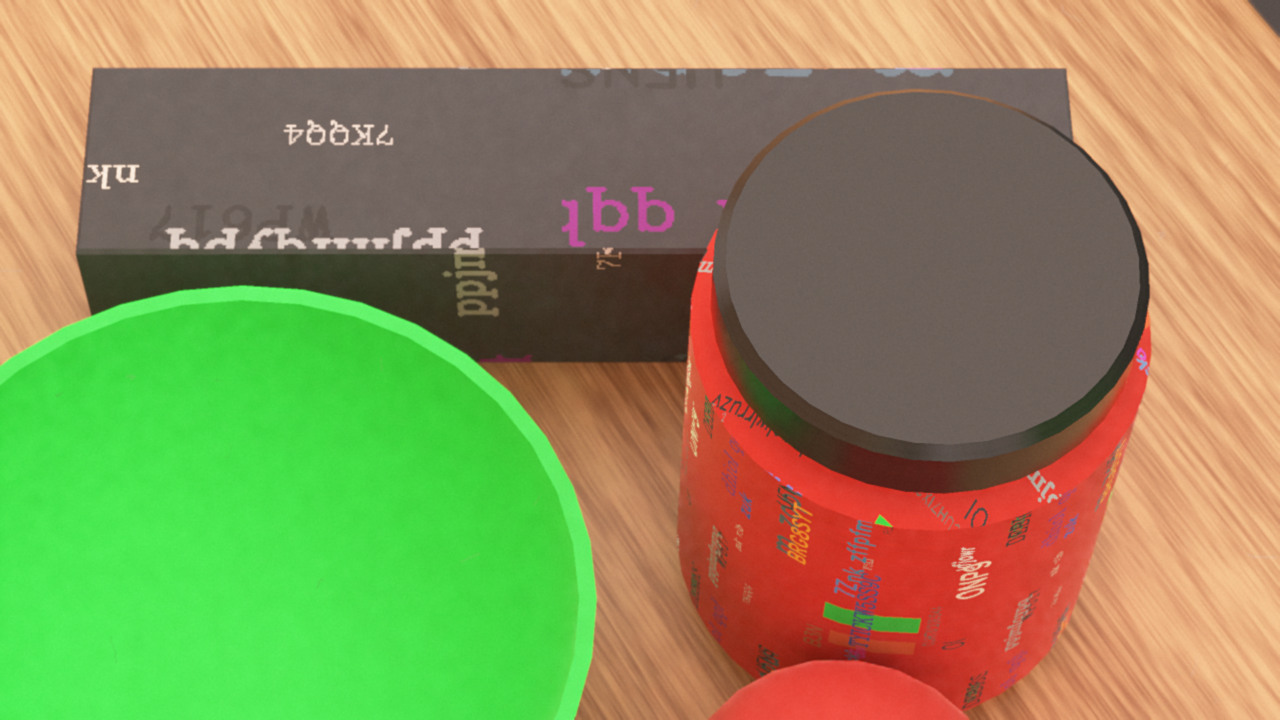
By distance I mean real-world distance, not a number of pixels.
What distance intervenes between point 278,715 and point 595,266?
0.103 metres

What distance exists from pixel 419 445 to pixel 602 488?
0.044 meters

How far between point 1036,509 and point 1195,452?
112 millimetres

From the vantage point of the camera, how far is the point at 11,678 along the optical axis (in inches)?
22.57

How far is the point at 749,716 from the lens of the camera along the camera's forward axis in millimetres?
533

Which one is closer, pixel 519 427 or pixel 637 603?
pixel 519 427

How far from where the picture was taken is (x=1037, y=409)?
0.500 m

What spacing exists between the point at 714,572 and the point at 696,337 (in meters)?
0.057

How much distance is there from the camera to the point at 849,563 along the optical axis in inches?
20.71

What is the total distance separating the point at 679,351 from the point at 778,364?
0.384ft

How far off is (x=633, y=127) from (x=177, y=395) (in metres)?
0.101

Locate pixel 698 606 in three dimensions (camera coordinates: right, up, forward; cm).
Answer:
(1.1, -4.6, 58.8)

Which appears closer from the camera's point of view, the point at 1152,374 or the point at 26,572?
the point at 26,572

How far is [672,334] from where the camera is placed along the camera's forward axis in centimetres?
61.4

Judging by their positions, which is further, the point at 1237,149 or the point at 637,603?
the point at 1237,149

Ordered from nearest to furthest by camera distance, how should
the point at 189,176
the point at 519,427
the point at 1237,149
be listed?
the point at 519,427
the point at 189,176
the point at 1237,149

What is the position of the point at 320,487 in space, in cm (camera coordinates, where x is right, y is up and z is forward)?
(-6.1, -2.4, 59.3)

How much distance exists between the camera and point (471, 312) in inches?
23.84

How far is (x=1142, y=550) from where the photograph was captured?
605mm

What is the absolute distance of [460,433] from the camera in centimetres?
57.5

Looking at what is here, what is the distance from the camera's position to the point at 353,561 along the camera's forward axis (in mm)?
594

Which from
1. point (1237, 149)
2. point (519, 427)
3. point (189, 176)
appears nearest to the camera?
point (519, 427)

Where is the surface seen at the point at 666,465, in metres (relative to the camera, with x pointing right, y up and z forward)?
(0.005, -0.021, 0.612)
